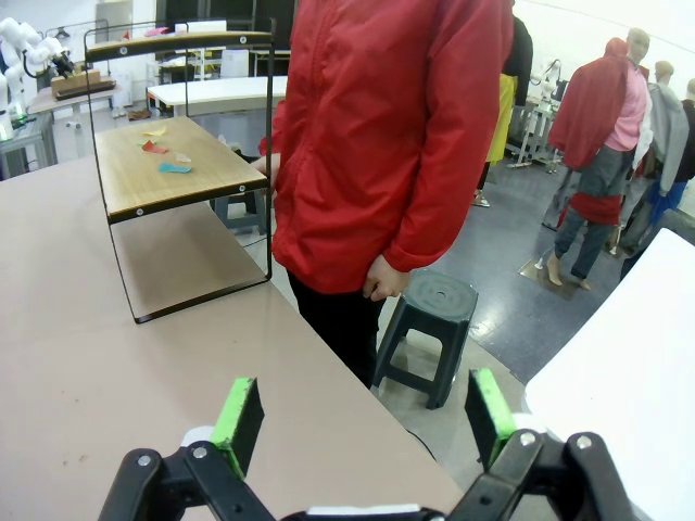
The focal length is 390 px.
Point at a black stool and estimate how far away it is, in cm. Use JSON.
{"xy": [430, 326], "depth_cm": 126.4}
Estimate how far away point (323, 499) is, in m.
0.314
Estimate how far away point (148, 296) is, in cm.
51.0
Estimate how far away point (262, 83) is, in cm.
205.1
